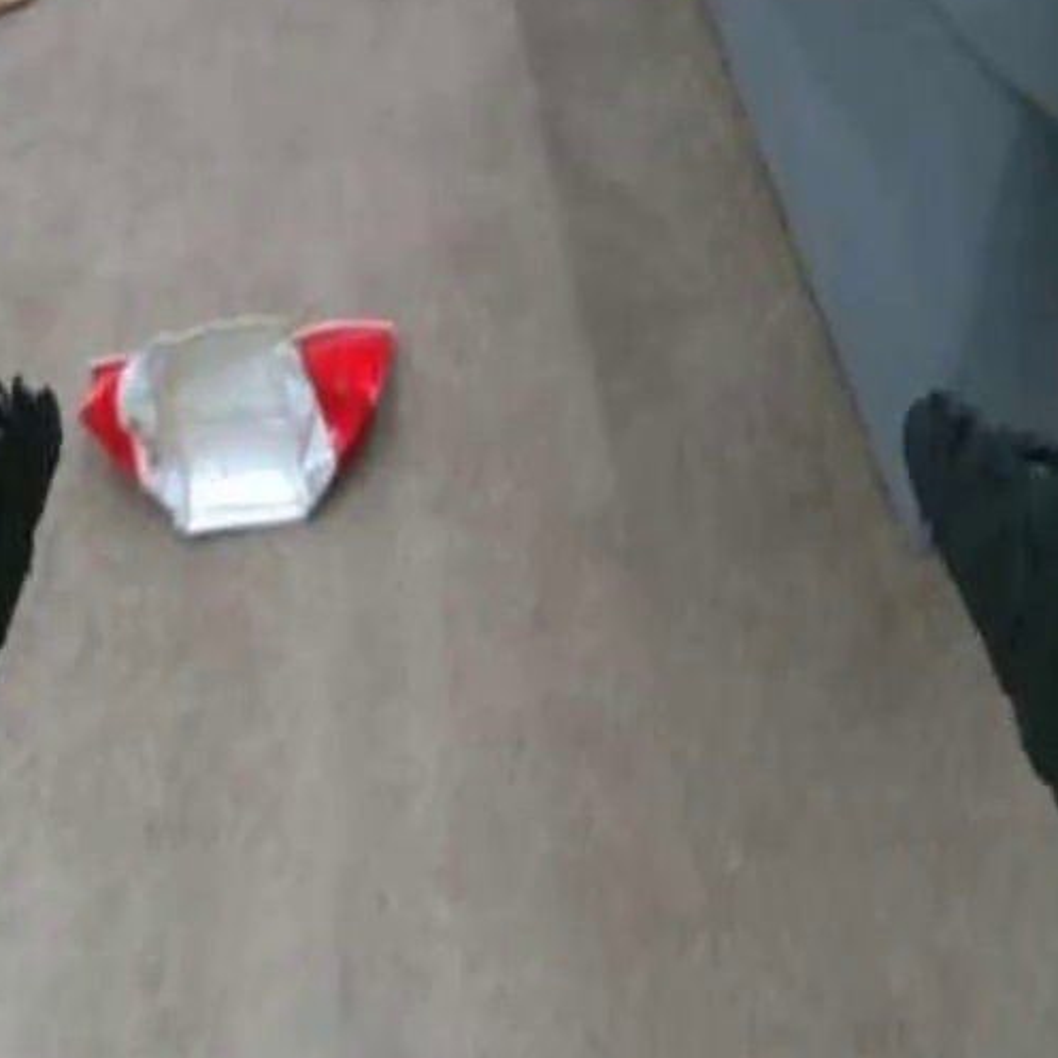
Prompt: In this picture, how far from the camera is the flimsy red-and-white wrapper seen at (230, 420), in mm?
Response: About 496 mm.

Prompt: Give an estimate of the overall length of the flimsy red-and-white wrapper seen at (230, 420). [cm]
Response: Probably 13.5 cm.

